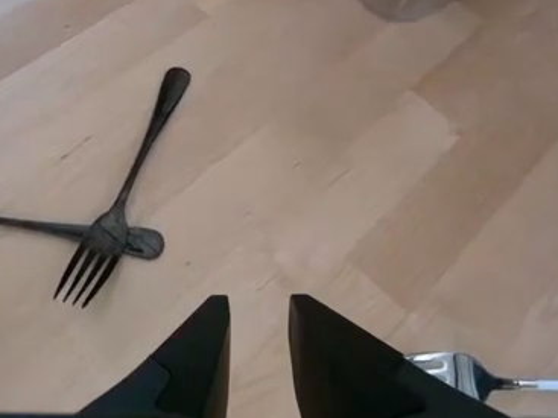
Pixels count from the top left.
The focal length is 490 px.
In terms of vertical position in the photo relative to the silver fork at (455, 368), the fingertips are further up.
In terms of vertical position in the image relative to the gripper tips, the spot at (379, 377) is further down.
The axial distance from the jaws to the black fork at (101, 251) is 0.157 m.
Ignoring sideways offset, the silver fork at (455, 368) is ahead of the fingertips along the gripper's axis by 0.103 m.
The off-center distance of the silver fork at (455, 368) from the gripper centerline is 0.107 m to the right.
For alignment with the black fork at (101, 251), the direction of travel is left.
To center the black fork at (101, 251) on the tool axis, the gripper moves 0.072 m to the left and 0.050 m down.
